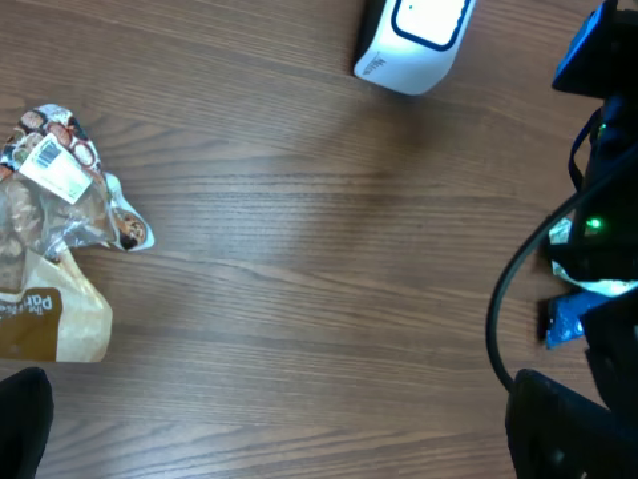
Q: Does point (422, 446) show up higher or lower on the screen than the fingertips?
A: lower
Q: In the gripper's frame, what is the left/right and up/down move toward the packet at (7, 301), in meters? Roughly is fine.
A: left: 0.21 metres, down: 0.12 metres
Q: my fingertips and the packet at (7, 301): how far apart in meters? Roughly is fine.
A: 0.33 metres
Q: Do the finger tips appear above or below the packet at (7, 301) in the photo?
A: below
